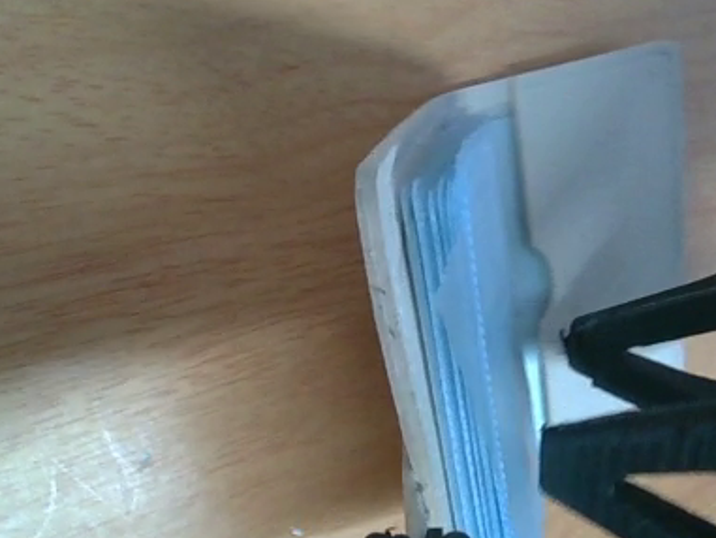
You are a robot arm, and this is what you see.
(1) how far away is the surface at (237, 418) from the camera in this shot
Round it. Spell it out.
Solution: Fifteen centimetres
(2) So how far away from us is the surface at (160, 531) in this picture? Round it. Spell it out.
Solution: Fourteen centimetres
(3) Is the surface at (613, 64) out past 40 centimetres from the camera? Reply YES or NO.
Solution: NO
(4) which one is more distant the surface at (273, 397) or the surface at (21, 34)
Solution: The surface at (273, 397)
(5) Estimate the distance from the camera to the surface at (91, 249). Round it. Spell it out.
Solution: Thirteen centimetres
